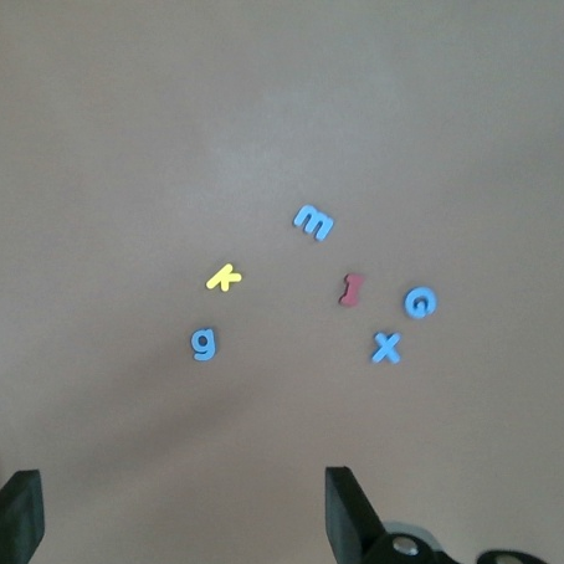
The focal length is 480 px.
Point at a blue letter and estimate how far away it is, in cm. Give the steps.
Location: (204, 344)
Opposite edges: (203, 328), (203, 360)
Span in pixels = 360 - 328 = 32 px
True span ≈ 3.5 cm
Distance from the camera = focal length × true span / span in pixels = 480 × 3.5 / 32 = 52.5 cm
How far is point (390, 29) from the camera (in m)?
0.47
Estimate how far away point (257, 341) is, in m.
0.51
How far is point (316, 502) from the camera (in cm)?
53.8
